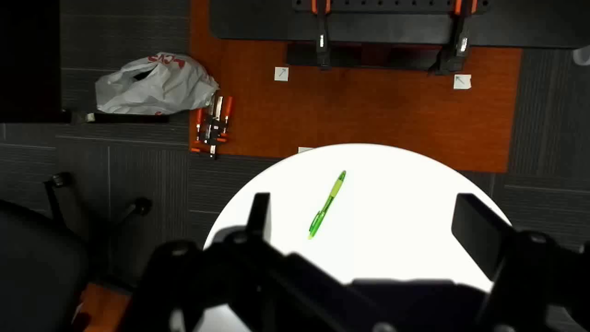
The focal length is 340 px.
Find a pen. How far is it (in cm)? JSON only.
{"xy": [327, 205], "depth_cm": 59.4}
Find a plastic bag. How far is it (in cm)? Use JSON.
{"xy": [156, 85], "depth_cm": 108.9}
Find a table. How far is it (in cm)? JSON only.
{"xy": [392, 184], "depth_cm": 57.5}
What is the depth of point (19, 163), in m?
1.513
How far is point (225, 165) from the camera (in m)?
1.396
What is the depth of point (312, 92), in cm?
131.6
